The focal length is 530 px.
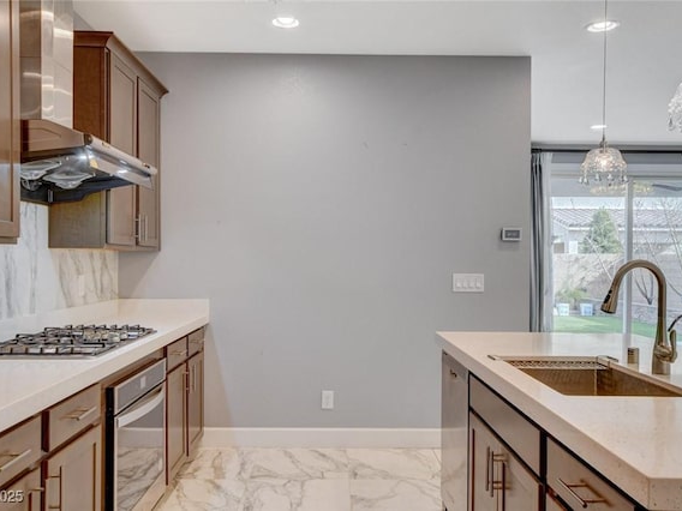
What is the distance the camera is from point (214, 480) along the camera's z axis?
308 centimetres

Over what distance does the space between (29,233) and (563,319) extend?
19.2ft

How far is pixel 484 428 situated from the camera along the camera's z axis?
196 centimetres

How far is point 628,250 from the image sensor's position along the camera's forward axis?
648 centimetres

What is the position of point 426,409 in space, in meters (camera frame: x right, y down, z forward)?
(0.59, 1.07, 3.67)

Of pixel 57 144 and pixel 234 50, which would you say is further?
pixel 234 50

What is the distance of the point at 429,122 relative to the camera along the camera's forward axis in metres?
3.69

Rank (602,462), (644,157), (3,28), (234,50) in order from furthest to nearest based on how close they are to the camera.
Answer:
(644,157) > (234,50) > (3,28) > (602,462)

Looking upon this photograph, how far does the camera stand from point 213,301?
12.0 feet

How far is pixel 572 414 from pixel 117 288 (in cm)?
315

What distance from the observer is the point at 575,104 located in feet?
15.7

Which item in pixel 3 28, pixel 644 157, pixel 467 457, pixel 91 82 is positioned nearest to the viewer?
pixel 3 28

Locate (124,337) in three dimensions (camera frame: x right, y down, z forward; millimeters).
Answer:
(-983, 373, 2396)

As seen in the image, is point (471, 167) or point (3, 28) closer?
point (3, 28)

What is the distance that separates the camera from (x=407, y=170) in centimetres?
368

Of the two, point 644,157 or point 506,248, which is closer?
point 506,248

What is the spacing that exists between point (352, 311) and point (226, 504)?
1.45 meters

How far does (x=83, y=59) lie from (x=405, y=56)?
6.70 ft

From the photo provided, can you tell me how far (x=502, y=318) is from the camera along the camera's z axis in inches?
145

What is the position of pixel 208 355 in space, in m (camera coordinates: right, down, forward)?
(-0.92, 0.69, 3.66)

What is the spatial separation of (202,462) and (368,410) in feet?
3.73

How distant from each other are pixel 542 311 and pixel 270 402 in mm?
3946

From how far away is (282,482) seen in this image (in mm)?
3056
